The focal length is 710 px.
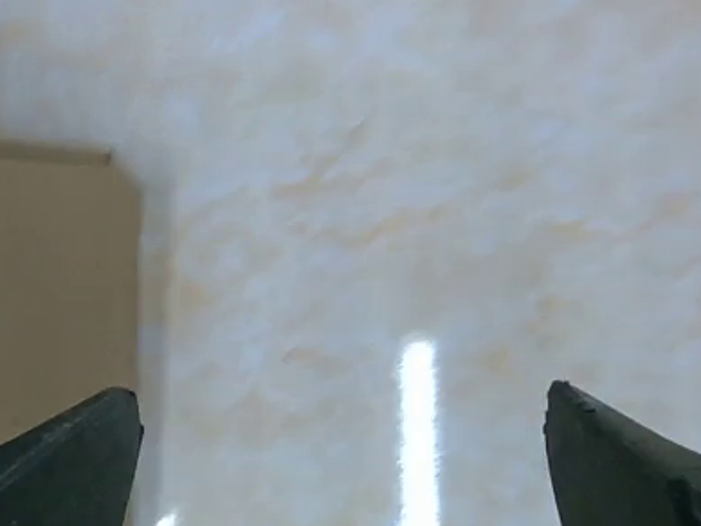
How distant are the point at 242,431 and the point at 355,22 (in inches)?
9.56

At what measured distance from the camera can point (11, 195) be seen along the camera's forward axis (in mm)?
357

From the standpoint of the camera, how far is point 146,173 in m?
0.377

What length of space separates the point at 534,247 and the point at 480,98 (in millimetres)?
96

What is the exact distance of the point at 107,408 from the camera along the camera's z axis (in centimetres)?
12.8

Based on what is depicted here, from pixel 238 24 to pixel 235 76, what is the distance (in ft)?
0.099

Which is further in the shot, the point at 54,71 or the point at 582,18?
the point at 582,18

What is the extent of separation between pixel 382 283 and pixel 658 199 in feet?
0.643

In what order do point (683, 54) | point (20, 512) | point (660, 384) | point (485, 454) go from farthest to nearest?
1. point (683, 54)
2. point (660, 384)
3. point (485, 454)
4. point (20, 512)

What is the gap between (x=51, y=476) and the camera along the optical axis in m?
0.103

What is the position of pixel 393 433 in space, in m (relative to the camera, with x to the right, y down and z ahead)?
(0.024, 0.096, 0.393)

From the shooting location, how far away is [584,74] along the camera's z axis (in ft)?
1.500

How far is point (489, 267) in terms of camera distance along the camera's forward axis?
42.2cm

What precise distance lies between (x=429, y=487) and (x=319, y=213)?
0.550ft

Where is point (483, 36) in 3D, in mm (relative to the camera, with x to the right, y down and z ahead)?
(81, -137, 442)

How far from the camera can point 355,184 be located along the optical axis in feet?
1.335

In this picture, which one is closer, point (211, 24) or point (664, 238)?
point (211, 24)

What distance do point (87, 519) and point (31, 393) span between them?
10.17 inches

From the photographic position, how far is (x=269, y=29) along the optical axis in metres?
0.406

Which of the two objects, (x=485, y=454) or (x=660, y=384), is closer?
(x=485, y=454)

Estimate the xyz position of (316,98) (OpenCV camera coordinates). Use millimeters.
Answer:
(-20, -93, 408)

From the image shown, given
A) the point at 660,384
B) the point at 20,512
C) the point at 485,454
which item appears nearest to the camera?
the point at 20,512

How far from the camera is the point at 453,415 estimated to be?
0.404 metres
